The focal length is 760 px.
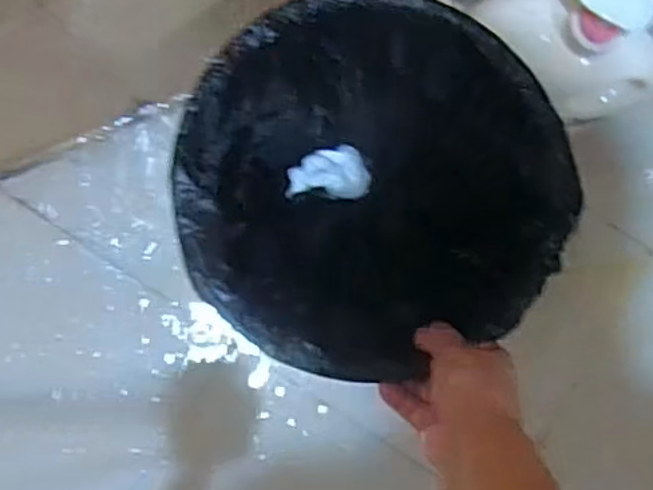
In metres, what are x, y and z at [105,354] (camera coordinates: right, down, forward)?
(-0.198, 0.097, 0.711)

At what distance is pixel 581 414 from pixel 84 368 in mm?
474

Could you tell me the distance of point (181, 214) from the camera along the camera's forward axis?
47.6 cm

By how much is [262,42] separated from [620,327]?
470 millimetres

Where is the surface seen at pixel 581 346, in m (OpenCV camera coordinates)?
(0.256, 0.100, 0.754)

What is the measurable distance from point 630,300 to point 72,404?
53.5 centimetres

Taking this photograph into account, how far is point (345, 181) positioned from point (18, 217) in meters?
0.302

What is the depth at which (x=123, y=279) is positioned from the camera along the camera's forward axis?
71.1 centimetres

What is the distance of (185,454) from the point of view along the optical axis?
72.2cm

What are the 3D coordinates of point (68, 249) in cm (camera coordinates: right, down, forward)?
(-23.4, 0.2, 71.7)

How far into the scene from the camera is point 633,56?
51.0cm

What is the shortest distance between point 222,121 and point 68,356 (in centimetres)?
32.1

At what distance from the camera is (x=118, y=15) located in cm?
49.3

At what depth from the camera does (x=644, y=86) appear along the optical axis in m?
0.522

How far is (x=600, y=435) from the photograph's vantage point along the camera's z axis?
0.748m

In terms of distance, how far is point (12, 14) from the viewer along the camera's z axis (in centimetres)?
44.3

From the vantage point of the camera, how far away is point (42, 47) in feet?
1.646

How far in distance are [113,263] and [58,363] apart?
0.333 ft
